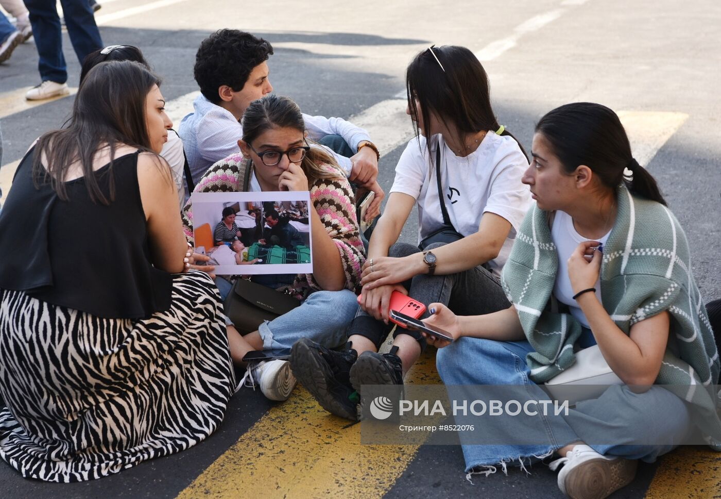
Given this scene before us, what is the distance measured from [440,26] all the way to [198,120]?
7761 millimetres

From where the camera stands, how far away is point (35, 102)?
798 centimetres

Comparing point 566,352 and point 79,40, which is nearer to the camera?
point 566,352

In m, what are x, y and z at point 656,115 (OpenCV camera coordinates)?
(2.58, -1.17, 7.19)

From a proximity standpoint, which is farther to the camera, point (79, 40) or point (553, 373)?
point (79, 40)

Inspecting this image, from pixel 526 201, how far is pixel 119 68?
1720 mm

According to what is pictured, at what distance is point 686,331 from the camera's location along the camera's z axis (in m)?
2.66

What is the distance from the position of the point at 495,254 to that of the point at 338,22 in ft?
30.1

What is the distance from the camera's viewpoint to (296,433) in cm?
317

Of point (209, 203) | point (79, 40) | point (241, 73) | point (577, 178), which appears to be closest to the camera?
point (577, 178)

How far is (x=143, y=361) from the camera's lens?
2959mm

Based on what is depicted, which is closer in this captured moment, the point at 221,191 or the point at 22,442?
the point at 22,442

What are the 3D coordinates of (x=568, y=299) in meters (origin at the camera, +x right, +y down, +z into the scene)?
(0.75, 0.18, 2.98)

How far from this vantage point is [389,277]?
10.9ft

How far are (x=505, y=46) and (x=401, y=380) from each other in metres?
7.80

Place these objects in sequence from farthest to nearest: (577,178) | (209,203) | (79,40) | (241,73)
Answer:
1. (79,40)
2. (241,73)
3. (209,203)
4. (577,178)

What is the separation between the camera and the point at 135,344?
9.56 ft

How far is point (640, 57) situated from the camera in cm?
938

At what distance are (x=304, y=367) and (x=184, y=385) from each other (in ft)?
1.62

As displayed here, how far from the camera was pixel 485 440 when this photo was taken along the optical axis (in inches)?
115

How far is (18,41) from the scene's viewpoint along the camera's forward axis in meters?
9.59

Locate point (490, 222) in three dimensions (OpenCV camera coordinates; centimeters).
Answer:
(54, -11, 344)

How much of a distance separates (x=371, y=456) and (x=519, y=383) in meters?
0.60
